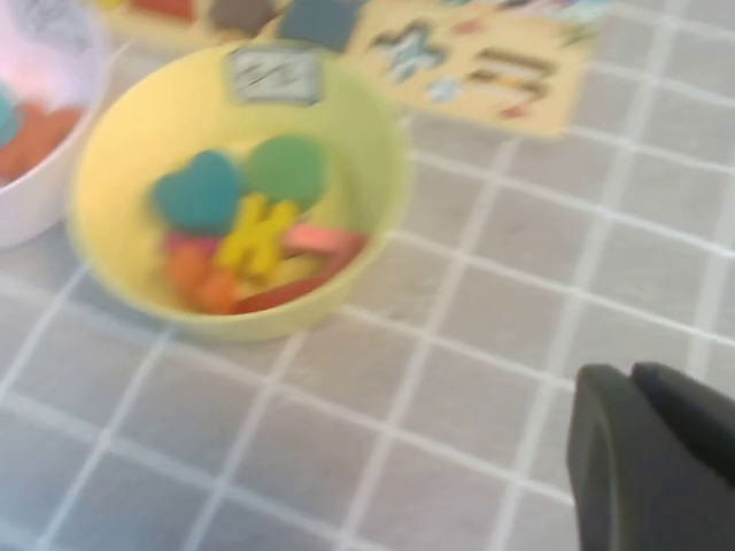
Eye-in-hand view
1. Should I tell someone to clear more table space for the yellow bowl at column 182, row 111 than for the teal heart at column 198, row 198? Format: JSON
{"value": "yes"}
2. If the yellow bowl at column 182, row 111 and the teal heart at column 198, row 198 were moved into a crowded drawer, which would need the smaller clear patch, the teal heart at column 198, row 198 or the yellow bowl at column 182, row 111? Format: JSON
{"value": "the teal heart"}
